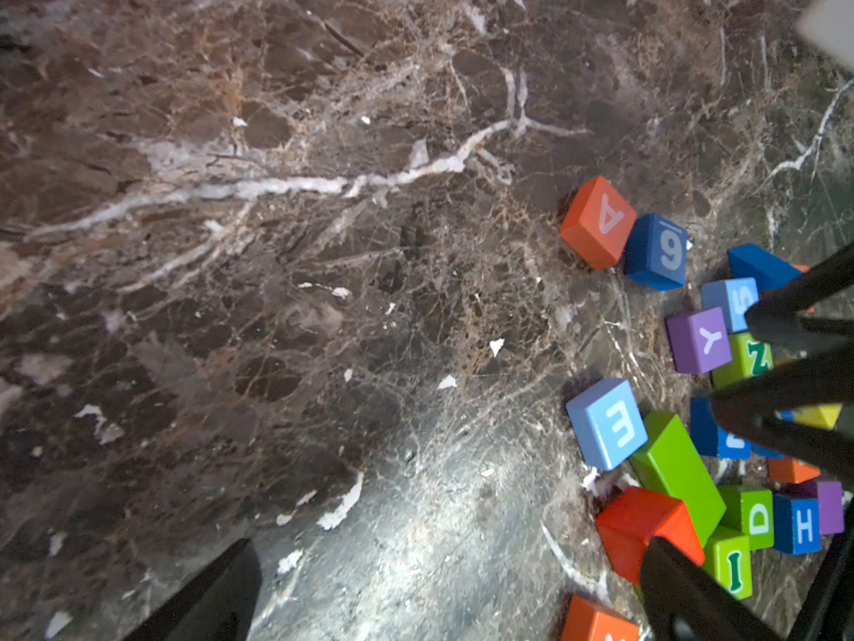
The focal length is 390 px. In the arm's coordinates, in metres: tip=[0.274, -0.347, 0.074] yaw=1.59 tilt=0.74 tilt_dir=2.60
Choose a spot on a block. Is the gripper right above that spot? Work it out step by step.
Block: pixel (610, 430)
Going straight down, the gripper lands at: (382, 502)
Error right in the picture ~ 0.100 m
Error up in the picture ~ 0.022 m
Picture right, in the arm's axes = (cos(yaw), sin(yaw)) = (cos(1.59), sin(1.59)) = (-0.019, 1.000)
Picture up, in the arm's axes = (-sin(yaw), cos(yaw)) = (-1.000, -0.019)
Move = error right * picture right + error up * picture up = 0.100 * (-0.019, 1.000) + 0.022 * (-1.000, -0.019) = (-0.024, 0.100) m
Target = tip + move = (0.274, -0.347) + (-0.024, 0.100) = (0.250, -0.247) m
Distance to move = sqrt((-0.024)**2 + 0.100**2) = 0.103 m
Lined up (within 0.02 m)? 0.103 >= 0.02, so no
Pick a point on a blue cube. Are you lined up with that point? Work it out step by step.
Blue cube: pixel (656, 240)
Going straight down, the gripper lands at: (382, 502)
Error right in the picture ~ 0.137 m
Error up in the picture ~ 0.110 m
Picture right, in the arm's axes = (cos(yaw), sin(yaw)) = (cos(1.59), sin(1.59)) = (-0.019, 1.000)
Picture up, in the arm's axes = (-sin(yaw), cos(yaw)) = (-1.000, -0.019)
Move = error right * picture right + error up * picture up = 0.137 * (-0.019, 1.000) + 0.110 * (-1.000, -0.019) = (-0.113, 0.135) m
Target = tip + move = (0.274, -0.347) + (-0.113, 0.135) = (0.161, -0.212) m
Distance to move = sqrt((-0.113)**2 + 0.135**2) = 0.176 m
Lined up (within 0.02 m)? 0.176 >= 0.02, so no
